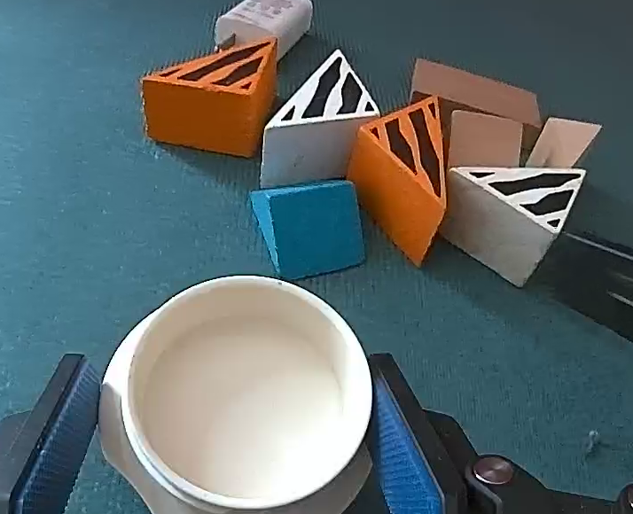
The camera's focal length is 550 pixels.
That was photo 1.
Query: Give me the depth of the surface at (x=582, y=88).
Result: around 27 centimeters
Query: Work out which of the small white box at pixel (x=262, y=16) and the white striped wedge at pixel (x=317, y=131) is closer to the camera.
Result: the white striped wedge
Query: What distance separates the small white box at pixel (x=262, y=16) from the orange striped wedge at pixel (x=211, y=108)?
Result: around 7 centimeters
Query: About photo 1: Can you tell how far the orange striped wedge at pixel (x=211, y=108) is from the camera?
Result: around 18 centimeters
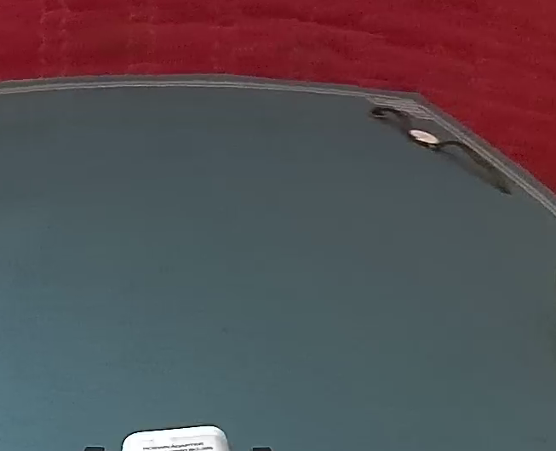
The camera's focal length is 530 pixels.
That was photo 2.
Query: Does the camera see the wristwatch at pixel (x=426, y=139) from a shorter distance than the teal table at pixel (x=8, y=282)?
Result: no
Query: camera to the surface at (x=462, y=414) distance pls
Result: around 22 centimeters
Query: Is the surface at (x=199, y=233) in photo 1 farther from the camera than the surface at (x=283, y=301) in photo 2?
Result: no
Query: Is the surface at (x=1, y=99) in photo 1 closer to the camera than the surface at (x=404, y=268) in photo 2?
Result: yes
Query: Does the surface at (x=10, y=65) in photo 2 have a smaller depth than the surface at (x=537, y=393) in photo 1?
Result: no
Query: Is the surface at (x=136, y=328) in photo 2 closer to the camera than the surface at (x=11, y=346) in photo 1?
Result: no
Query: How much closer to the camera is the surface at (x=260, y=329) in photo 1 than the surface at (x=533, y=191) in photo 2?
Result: 39 centimeters
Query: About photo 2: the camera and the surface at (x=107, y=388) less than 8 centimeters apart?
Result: no
